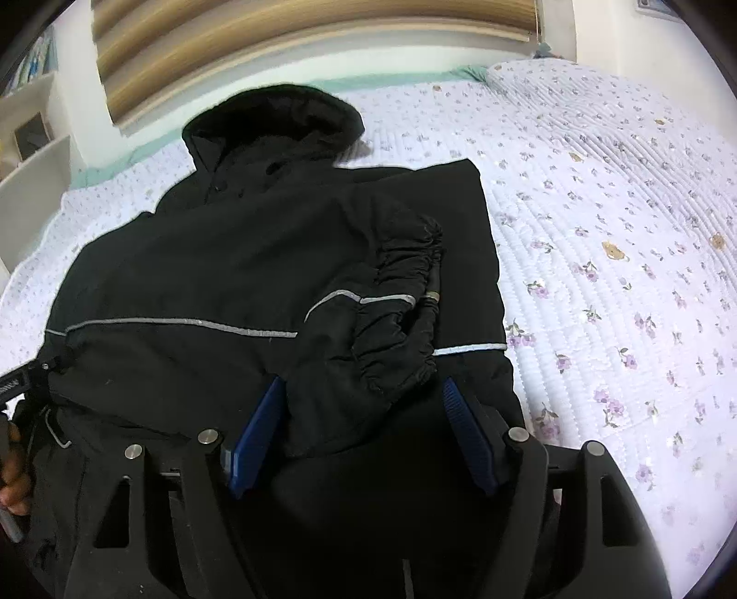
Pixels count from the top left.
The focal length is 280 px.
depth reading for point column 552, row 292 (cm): 14.5
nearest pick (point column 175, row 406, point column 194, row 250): point column 175, row 406
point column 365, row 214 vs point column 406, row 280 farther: point column 365, row 214
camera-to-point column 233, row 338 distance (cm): 13.8
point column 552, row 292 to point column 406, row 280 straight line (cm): 9.6
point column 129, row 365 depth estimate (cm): 12.5
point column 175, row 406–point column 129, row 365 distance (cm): 4.6
